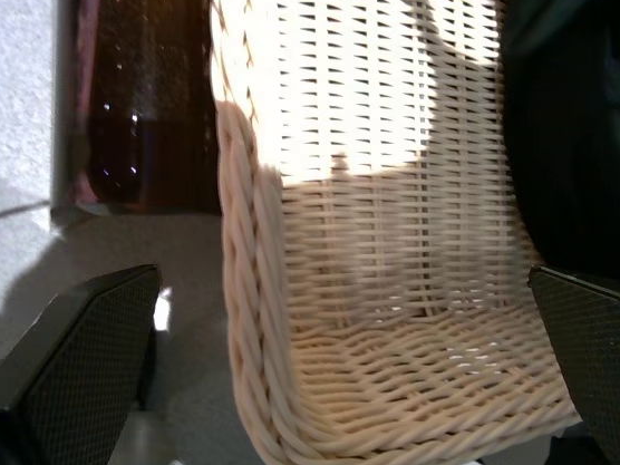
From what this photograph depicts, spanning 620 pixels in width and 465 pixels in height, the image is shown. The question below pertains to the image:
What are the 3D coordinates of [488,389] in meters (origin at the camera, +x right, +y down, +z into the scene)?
(0.066, 0.058, 0.161)

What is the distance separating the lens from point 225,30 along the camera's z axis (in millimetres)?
105

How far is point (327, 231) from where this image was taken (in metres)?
0.175

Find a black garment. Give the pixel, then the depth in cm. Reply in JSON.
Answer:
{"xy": [585, 123], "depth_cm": 19.8}

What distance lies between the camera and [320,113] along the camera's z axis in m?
0.171

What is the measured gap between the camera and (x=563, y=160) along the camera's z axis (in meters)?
0.203

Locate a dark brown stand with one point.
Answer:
(144, 88)

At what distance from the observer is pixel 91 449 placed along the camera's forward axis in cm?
7.5

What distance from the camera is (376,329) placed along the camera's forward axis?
0.186 metres

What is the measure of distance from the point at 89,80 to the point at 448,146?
147 millimetres

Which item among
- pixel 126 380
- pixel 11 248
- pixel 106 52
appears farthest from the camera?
pixel 11 248

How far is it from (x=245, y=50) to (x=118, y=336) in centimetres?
7.2

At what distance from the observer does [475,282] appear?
0.212 meters

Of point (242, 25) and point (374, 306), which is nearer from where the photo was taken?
point (242, 25)

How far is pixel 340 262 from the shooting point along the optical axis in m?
0.179

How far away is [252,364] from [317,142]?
9.4 centimetres

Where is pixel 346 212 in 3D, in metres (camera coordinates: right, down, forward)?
(0.015, -0.008, 0.179)

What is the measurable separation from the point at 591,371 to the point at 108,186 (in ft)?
0.431

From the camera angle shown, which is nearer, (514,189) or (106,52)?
(106,52)
